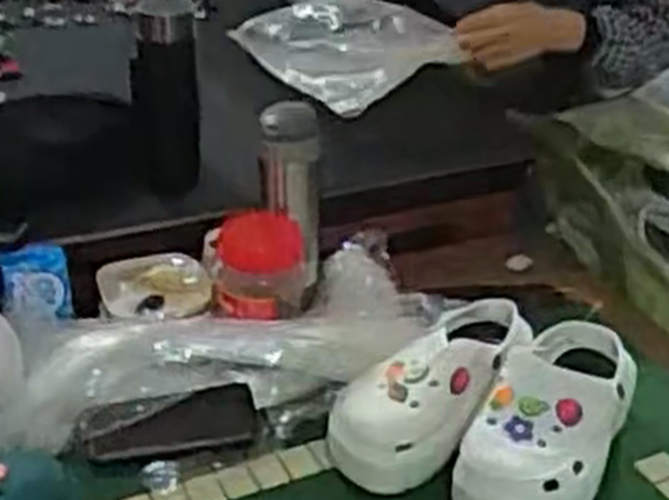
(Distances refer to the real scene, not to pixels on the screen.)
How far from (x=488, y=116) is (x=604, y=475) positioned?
50.3cm

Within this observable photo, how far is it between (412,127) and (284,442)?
0.437 meters

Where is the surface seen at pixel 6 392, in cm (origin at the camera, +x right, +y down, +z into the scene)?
(-29.0, 12.7, 95.4)

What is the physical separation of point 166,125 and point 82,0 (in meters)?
0.468

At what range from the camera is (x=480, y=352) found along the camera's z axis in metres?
0.945

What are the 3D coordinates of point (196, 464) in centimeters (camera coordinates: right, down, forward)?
(-12.2, 19.0, 95.6)

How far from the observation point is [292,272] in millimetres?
1044

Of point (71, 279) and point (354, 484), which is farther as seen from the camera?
point (71, 279)

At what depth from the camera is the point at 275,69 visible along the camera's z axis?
1.352m

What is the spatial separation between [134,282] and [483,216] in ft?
1.408

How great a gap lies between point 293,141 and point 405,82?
8.53 inches

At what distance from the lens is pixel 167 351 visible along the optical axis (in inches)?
39.84

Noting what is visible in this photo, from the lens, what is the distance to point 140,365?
1006 mm

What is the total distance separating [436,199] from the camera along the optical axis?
4.136 ft

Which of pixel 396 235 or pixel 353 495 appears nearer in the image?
pixel 353 495

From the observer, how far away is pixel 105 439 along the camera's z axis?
96.2cm

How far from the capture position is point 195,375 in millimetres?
1016

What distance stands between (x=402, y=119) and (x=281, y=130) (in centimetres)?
21.5

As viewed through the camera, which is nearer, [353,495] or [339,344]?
[353,495]

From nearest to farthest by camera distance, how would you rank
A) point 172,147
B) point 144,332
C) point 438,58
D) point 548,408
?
1. point 548,408
2. point 144,332
3. point 172,147
4. point 438,58

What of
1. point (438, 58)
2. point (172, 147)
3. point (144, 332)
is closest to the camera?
point (144, 332)

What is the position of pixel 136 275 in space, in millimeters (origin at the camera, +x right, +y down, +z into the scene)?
(-197, 25, 1077)

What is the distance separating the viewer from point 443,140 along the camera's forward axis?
4.154 ft
